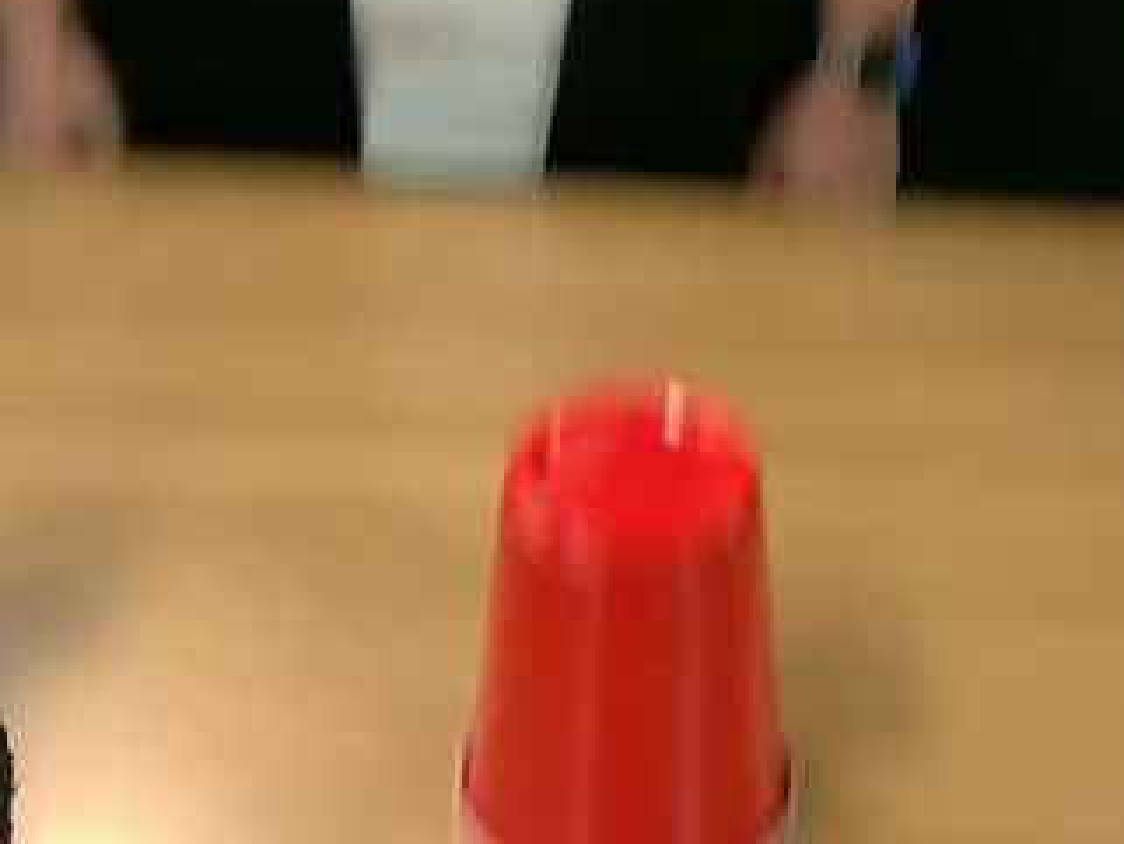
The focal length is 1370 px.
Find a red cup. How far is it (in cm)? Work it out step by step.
Position in the image: (628, 754)
Edge pixels: (488, 653), (772, 653)
Span in the image = 772 - 488 = 284 px
Physical span ≈ 7.1 cm
Distance from the camera = focal length · physical span / span in the image = 1370 · 7.1 / 284 = 34.2 cm
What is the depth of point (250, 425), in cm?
53.2
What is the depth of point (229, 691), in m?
0.414
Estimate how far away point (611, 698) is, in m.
0.321
